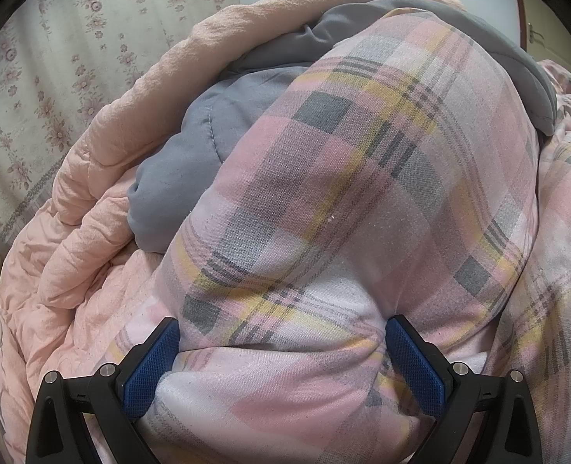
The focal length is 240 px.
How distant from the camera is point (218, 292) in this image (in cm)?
7.8

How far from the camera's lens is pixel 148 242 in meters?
0.137

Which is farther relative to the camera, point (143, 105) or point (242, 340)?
point (143, 105)

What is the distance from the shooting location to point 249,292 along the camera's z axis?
0.078 metres

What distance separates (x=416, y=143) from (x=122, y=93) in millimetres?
1179

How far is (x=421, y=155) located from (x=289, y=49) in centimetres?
13.6

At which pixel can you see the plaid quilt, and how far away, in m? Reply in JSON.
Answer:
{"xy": [359, 171], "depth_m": 0.067}

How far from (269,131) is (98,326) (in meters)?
0.227

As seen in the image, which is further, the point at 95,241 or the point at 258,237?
the point at 95,241

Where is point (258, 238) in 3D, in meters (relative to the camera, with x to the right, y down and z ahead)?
(-0.009, 0.002, 0.074)

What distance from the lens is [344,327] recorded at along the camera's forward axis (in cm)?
7.5

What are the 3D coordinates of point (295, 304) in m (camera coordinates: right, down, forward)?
(0.003, 0.024, 0.077)

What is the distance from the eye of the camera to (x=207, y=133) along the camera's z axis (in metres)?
0.121

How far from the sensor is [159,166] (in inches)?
4.84

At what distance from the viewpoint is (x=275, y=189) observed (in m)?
0.072

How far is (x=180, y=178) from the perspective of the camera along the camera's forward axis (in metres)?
0.116

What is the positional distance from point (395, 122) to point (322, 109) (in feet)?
0.076

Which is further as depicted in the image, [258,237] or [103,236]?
[103,236]
